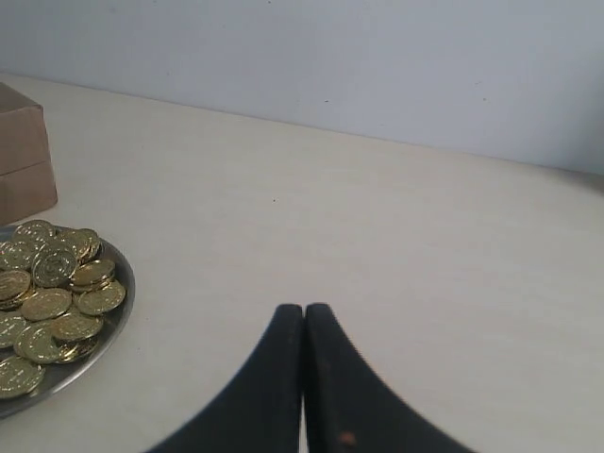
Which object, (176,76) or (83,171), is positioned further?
(176,76)

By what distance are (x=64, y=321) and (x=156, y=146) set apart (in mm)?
300

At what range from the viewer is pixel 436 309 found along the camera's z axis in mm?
377

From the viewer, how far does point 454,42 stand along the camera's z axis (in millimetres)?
549

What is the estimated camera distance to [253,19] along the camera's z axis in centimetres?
59.6

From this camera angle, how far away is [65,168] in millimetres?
514

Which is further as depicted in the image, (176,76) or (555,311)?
(176,76)

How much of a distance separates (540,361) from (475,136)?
1.109ft

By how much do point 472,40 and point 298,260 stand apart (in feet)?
1.11

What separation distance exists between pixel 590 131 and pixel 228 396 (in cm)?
62.5

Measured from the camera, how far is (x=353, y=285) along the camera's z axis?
393 millimetres

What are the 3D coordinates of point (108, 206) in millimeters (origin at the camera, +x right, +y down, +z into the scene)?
(-190, -1, 463)

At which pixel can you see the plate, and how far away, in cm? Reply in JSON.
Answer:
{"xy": [121, 312], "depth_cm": 33.3}

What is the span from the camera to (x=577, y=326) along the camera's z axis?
37.5 centimetres

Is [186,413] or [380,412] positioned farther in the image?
[186,413]

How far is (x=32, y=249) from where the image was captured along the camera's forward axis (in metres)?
0.38

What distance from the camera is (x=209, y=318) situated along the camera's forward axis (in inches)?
13.84

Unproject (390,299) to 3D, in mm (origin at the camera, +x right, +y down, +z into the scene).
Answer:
(74, 76, 383)
